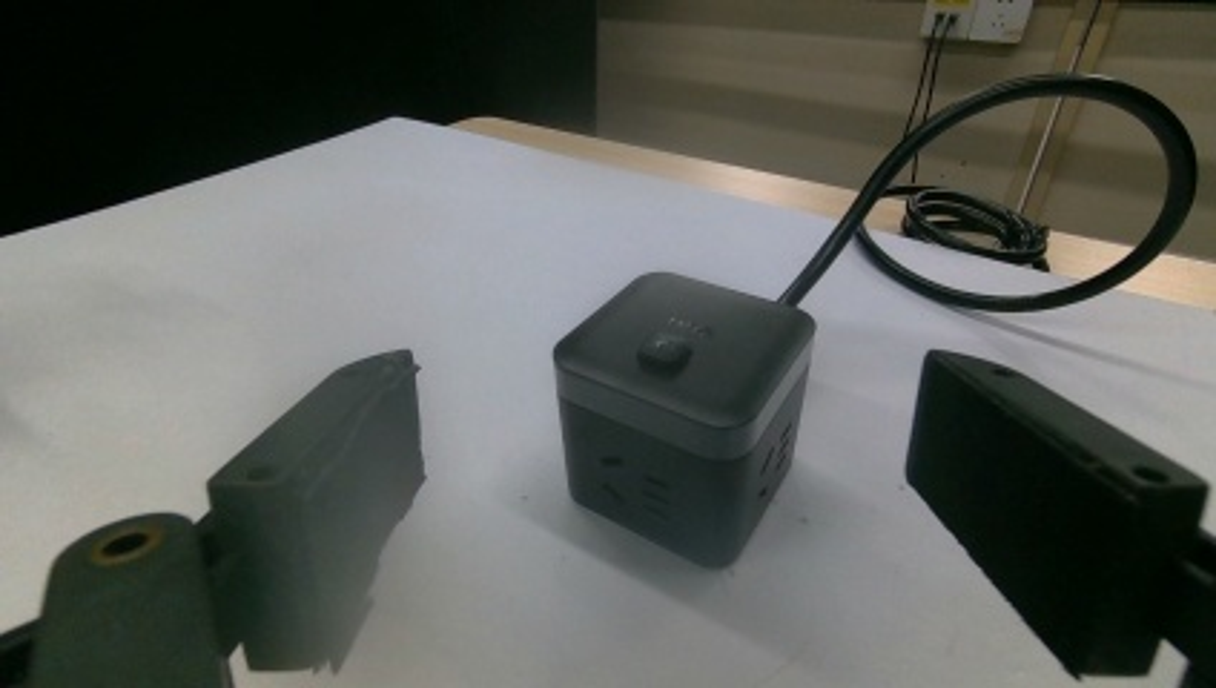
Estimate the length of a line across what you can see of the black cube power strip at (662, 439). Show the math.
Real size ≈ 7.8 cm
Opposite edges: (636, 531), (707, 283)
Size in the image = √((707 - 636)² + (531 - 283)²) = 258 px
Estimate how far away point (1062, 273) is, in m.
0.35
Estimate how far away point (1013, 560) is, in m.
0.08
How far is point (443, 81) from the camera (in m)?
0.99
